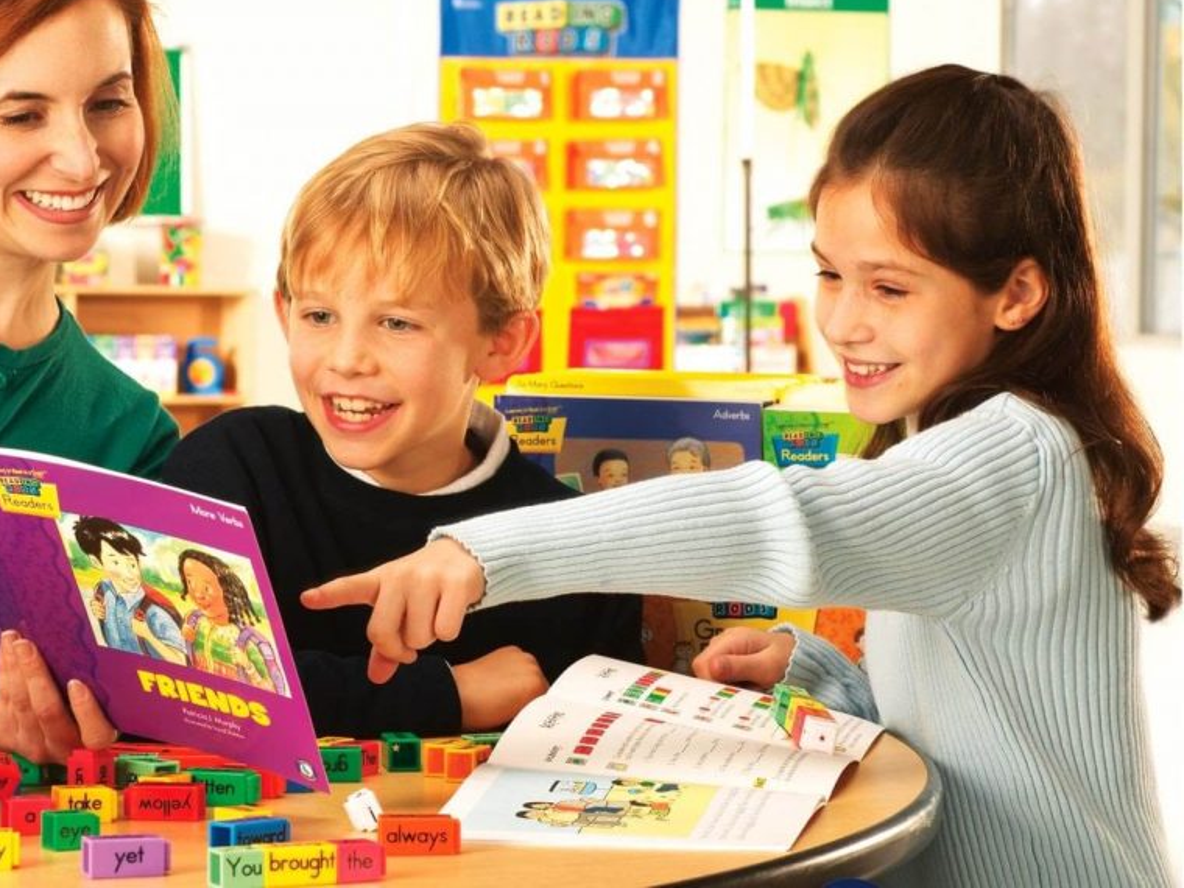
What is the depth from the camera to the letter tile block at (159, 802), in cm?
162.0
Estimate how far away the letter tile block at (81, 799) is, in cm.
161.1
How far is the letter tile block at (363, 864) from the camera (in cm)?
152.2
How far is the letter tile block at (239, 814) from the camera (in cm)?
160.8
